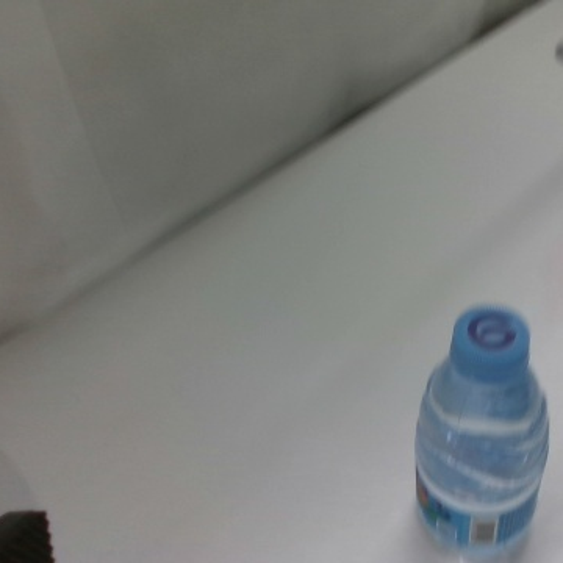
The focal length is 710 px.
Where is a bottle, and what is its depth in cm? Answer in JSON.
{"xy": [485, 419], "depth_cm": 30.3}
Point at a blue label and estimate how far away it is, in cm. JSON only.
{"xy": [477, 530], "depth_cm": 34.5}
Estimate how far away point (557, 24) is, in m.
0.692
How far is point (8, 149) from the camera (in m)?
0.412
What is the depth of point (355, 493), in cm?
41.9
